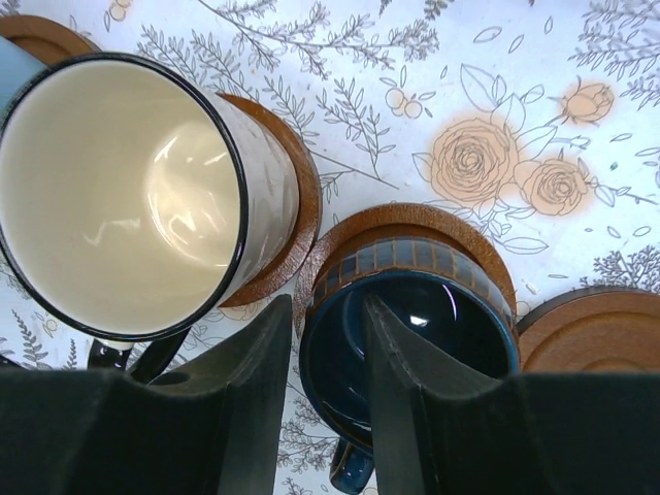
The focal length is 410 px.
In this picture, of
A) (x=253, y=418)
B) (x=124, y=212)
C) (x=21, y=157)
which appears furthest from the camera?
(x=124, y=212)

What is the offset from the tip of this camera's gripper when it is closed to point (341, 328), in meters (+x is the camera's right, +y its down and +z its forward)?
(0.007, 0.018, 0.049)

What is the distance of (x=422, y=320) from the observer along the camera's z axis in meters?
0.20

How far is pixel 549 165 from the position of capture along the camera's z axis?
19.0 centimetres

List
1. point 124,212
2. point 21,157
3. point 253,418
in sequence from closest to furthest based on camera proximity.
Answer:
point 253,418
point 21,157
point 124,212

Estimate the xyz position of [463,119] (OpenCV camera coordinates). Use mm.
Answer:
(64, -63, 193)

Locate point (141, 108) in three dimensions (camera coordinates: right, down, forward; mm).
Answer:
(-73, -56, 156)

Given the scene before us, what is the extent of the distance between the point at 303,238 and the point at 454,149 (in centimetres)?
8.6

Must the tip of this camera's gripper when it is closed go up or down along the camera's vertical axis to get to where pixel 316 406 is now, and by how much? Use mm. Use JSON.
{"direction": "down", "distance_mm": 38}

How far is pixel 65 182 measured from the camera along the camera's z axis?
14.8cm

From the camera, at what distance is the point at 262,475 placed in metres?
0.09

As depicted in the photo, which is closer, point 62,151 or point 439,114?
point 62,151

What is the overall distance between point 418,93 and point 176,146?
0.393 ft

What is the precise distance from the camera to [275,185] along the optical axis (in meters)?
0.15

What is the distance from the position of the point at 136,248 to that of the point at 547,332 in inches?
7.73

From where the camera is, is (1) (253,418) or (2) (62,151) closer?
(1) (253,418)

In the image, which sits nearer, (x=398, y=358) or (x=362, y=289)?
(x=398, y=358)

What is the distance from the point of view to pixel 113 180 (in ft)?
0.58

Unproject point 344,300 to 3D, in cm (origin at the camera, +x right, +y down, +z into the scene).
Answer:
(0.7, 2.4, 19.7)

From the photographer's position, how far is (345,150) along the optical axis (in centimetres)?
20.4

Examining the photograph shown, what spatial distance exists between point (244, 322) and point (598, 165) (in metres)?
0.20

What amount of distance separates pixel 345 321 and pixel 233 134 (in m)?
0.11

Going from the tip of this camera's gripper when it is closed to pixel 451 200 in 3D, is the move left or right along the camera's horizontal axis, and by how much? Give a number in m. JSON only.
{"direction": "right", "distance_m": 0.061}

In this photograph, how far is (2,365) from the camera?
0.26m

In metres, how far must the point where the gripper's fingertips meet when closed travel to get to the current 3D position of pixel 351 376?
0.05

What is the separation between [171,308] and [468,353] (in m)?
0.13

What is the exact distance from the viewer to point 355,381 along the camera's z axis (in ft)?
0.61
